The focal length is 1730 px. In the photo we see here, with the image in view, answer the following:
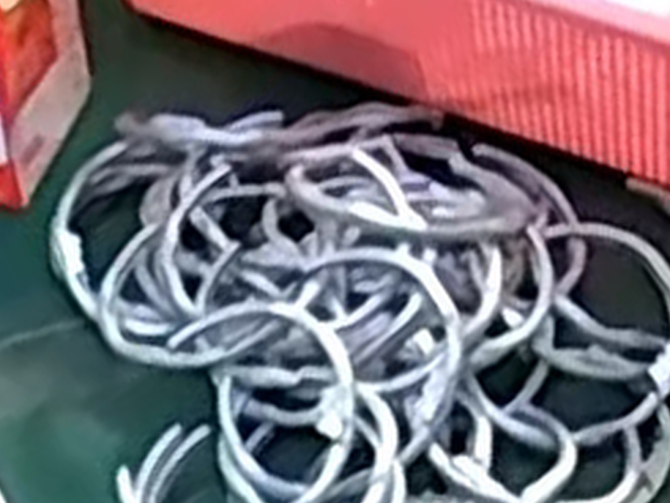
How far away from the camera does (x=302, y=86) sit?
583 millimetres

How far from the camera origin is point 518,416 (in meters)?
0.45

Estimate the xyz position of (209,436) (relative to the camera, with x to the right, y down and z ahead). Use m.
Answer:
(-0.032, 0.047, 0.450)

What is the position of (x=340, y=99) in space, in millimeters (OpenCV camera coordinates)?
(2, -50, 575)

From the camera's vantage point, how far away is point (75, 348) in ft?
1.62

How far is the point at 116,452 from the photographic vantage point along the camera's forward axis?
1.527 ft

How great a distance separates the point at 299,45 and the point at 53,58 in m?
0.08

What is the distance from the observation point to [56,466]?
0.46 metres

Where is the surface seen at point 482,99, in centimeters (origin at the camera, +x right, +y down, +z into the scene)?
(4.7, -4.8, 54.7)

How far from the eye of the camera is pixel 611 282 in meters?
0.51

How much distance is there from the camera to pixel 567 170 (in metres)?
0.52

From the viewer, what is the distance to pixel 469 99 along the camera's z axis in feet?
1.80

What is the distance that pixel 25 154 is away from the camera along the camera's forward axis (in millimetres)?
543
